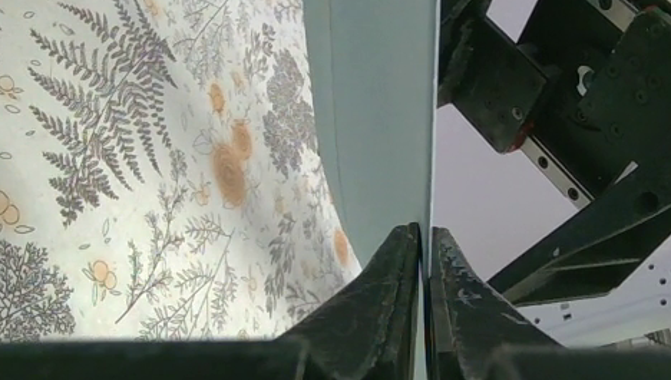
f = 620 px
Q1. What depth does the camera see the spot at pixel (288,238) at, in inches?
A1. Roughly 20.4 inches.

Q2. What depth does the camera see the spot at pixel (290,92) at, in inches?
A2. Roughly 23.6 inches.

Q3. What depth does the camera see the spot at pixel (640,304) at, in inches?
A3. Roughly 20.0 inches.

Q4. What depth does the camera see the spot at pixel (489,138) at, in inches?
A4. Roughly 11.2 inches.

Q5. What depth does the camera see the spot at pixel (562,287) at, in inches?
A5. Roughly 9.2 inches.

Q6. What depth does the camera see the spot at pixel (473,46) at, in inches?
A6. Roughly 10.6 inches.

